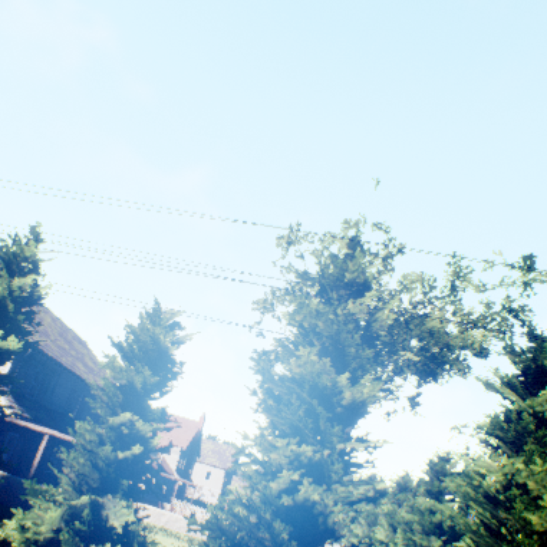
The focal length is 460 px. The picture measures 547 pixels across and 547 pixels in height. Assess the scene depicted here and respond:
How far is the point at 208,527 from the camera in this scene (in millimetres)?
10955

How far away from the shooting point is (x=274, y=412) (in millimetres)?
11715

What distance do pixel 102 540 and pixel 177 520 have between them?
16955 mm

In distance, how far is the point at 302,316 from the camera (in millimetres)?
13209

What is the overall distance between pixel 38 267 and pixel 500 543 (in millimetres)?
15758

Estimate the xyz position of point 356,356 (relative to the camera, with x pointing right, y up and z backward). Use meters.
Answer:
(2.17, -2.33, -12.55)

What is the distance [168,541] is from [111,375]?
13211 millimetres

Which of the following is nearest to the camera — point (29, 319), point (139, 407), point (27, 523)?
point (27, 523)

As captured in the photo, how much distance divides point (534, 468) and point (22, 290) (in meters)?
15.9

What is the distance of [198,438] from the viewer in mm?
59541

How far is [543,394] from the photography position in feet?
41.7

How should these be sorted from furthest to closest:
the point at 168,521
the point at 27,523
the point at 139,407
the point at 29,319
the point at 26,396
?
the point at 168,521 → the point at 26,396 → the point at 29,319 → the point at 139,407 → the point at 27,523

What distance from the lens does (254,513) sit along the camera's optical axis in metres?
11.3

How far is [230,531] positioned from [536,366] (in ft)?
29.5

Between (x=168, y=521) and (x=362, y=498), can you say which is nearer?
(x=362, y=498)

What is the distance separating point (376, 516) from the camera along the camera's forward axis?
63.7 metres

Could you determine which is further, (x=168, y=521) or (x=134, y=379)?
(x=168, y=521)

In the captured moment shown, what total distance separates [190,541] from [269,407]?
1587 cm

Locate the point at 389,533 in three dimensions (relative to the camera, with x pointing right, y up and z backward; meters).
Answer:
(13.69, -31.12, -52.89)

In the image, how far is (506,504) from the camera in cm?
1103

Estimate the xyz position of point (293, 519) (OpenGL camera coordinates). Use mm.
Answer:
(471, -5929, -10441)

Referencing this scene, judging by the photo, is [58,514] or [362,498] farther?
[362,498]

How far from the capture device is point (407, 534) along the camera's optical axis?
1923 inches
